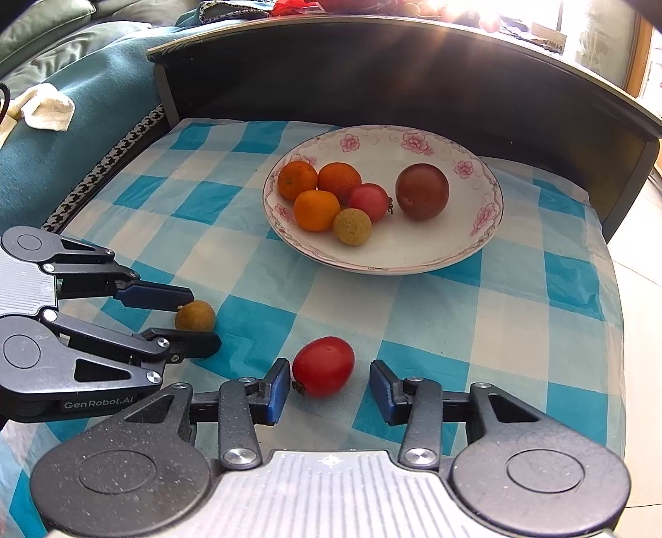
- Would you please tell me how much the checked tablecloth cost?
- Can't tell from the photo.
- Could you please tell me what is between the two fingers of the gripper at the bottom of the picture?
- It is a shiny red oval fruit that looks like a cherry tomato.
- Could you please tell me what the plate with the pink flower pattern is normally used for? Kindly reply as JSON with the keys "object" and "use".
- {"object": "plate", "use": "holding or serving food"}
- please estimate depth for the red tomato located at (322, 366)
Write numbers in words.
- Thirteen centimetres
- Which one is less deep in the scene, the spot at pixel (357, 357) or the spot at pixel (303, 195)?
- The spot at pixel (357, 357)
